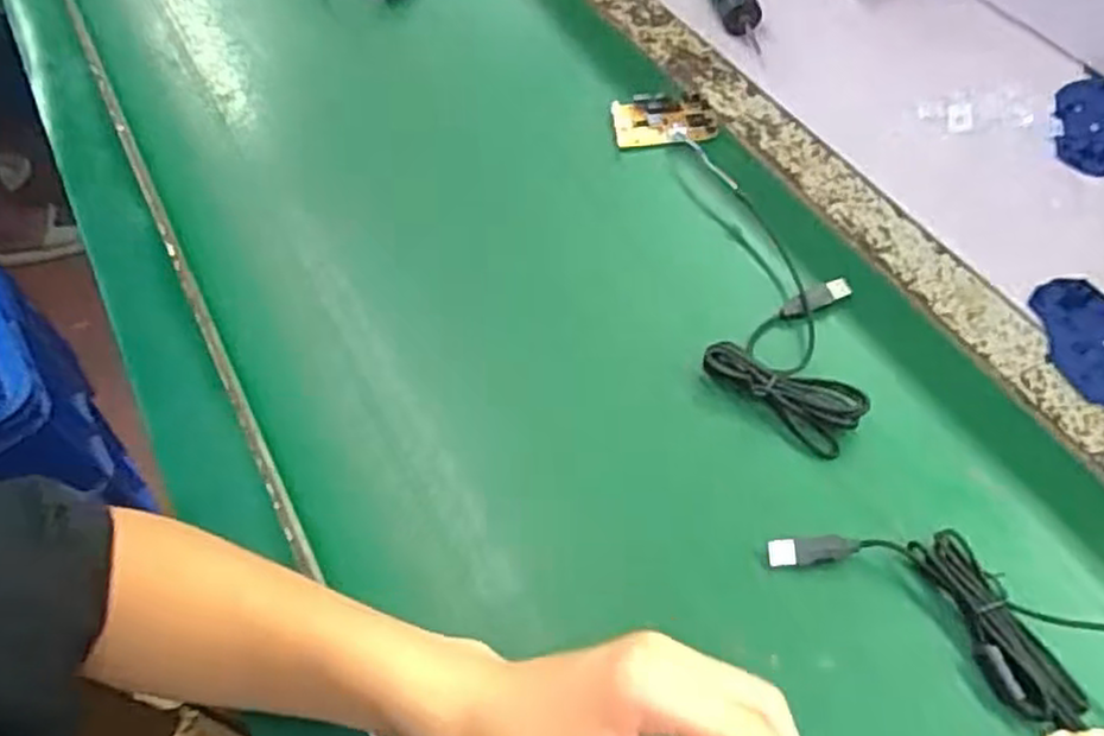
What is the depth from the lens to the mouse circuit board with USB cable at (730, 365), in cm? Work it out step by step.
Edges: (689, 94), (830, 460)
Actual size across the line of sight ≈ 26.6 cm
Apparent size = √((830 - 689)² + (460 - 94)²) = 392 px
Focal length ≈ 850 px
Depth = focal length · actual size / apparent size = 850 · 26.6 / 392 = 57.7 cm
